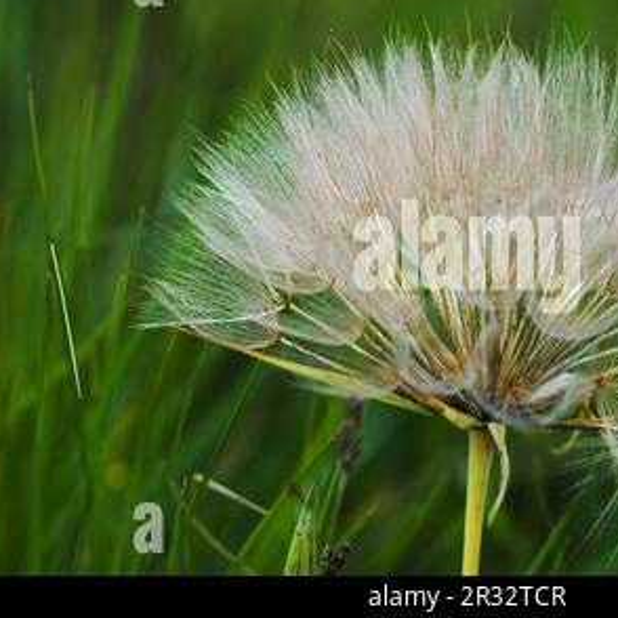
Operator: distance camera the dandelion stem at [476, 497]
Answer in centimeters. Just the number.
Robot: 31.2
Operator: What's the z-distance of the dandelion seed from the camera? Answer in centimeters. Just the number.
Robot: 31.7
Operator: How far away does the point at [469, 118] sit from the point where this was shot? Answer in centimeters. Just the number.
Robot: 33.1
Operator: What is the depth value of the point at [482, 253]? Answer in centimeters. Just the number.
Robot: 32.2
Operator: i need the depth for the point at [335, 89]
Answer in centimeters. Just the number.
Robot: 33.4
Operator: What's the 3D distance the dandelion seed at [501, 352] to the dandelion stem at [476, 497]? Answer in centimeters. Just the number.
Robot: 1.8
